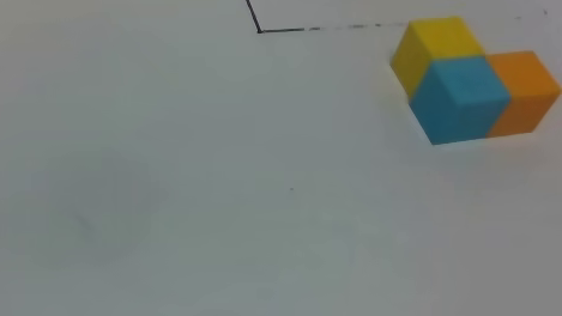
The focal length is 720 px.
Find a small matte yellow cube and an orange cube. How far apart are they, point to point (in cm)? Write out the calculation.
Small matte yellow cube: at (430, 40), depth ≈ 48.5 cm
Orange cube: at (533, 90), depth ≈ 46.0 cm
Offset across the image ≈ 6.8 cm
Depth offset = 48.5 - 46.0 = 2.5 cm
Distance = √(offset across the image² + depth offset²) = √(6.8² + 2.5²) = 7.2 cm
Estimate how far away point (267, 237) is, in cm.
42.2
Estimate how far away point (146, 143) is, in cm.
45.4
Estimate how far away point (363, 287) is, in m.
0.409
